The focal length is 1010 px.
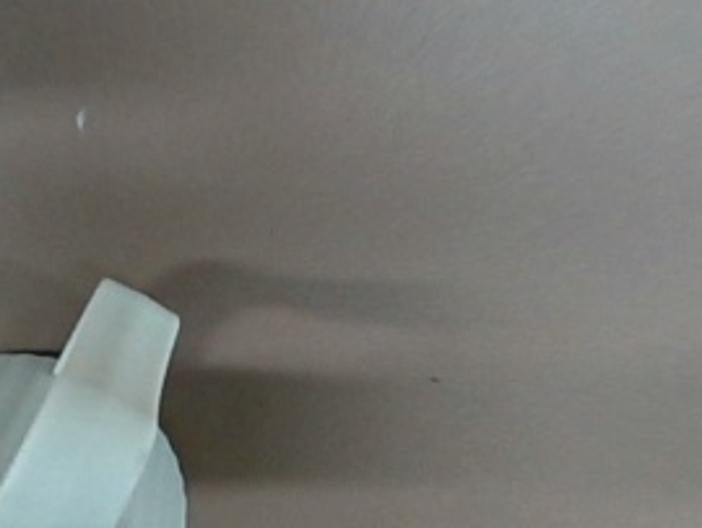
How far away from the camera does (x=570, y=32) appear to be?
0.720ft

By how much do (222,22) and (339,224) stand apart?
2.03 inches

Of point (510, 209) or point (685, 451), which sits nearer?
point (510, 209)

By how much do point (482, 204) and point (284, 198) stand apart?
43mm

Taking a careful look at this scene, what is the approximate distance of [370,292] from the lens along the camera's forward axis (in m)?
0.234

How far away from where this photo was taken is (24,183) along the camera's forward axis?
0.219m

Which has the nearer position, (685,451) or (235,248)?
(235,248)

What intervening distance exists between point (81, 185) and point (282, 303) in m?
0.053

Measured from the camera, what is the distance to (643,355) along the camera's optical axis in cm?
24.4

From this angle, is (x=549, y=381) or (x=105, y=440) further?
(x=549, y=381)

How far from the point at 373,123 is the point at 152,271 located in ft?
0.196

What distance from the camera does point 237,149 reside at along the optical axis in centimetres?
22.1

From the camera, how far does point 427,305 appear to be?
0.773 ft

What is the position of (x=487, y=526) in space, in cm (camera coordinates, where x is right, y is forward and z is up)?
(3.2, 25.5, -6.4)

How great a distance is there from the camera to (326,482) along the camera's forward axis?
248 mm

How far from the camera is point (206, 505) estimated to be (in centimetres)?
24.7

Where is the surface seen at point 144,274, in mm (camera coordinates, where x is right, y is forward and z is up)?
(-48, 228, -2)

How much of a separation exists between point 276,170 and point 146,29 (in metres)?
0.042

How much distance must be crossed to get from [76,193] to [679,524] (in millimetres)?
165

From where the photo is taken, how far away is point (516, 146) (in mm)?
226

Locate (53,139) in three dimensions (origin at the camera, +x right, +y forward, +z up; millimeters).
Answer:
(-66, 216, 28)

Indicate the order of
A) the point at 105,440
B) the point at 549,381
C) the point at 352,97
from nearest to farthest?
1. the point at 105,440
2. the point at 352,97
3. the point at 549,381

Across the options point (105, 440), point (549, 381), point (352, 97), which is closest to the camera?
point (105, 440)
